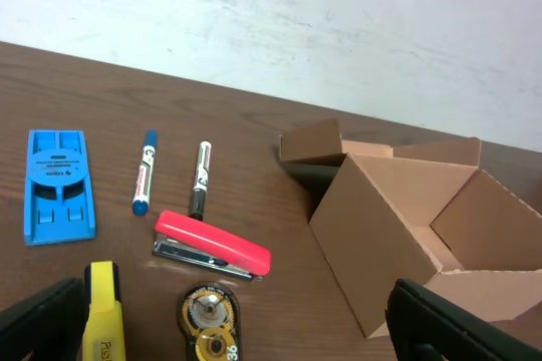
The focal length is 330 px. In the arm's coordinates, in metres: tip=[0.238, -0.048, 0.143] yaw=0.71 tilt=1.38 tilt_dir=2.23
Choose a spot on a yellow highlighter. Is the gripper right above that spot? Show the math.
Yellow highlighter: at (104, 344)
Going straight down, the gripper lands: below the picture
Offset right in the picture ≈ -0.045 m
Offset up in the picture ≈ 0.044 m
Picture right, in the arm's axes = (cos(yaw), sin(yaw)) = (cos(0.71), sin(0.71)) = (0.758, 0.652)
Picture up, in the arm's axes = (-sin(yaw), cos(yaw)) = (-0.652, 0.758)
Move = offset right × picture right + offset up × picture up = -0.045 × (0.758, 0.652) + 0.044 × (-0.652, 0.758) = (-0.063, 0.004) m
New position = tip + move = (0.238, -0.048) + (-0.063, 0.004) = (0.175, -0.044) m
Distance to move = √((-0.063)² + 0.004²) = 0.063 m
Lined up (within 0.02 m)? 0.063 ≥ 0.02, so no
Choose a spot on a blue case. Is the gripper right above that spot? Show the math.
Blue case: at (59, 205)
Going straight down, the gripper lands: below the picture
Offset right in the picture ≈ -0.120 m
Offset up in the picture ≈ 0.158 m
Picture right, in the arm's axes = (cos(yaw), sin(yaw)) = (cos(0.71), sin(0.71)) = (0.758, 0.652)
Picture up, in the arm's axes = (-sin(yaw), cos(yaw)) = (-0.652, 0.758)
Move = offset right × picture right + offset up × picture up = -0.120 × (0.758, 0.652) + 0.158 × (-0.652, 0.758) = (-0.194, 0.042) m
New position = tip + move = (0.238, -0.048) + (-0.194, 0.042) = (0.044, -0.006) m
Distance to move = √((-0.194)² + 0.042²) = 0.198 m
Lined up (within 0.02 m)? 0.198 ≥ 0.02, so no
